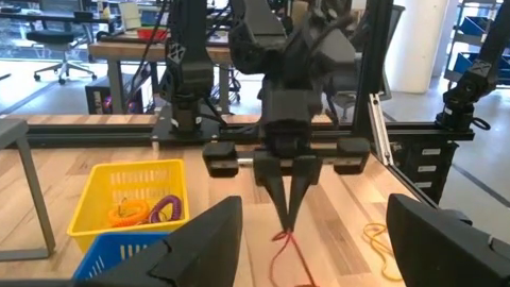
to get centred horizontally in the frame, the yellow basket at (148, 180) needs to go right.
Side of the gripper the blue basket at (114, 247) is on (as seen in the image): left
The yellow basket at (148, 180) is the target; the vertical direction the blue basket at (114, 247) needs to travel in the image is up.
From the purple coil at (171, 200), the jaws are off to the right as seen in the photo.
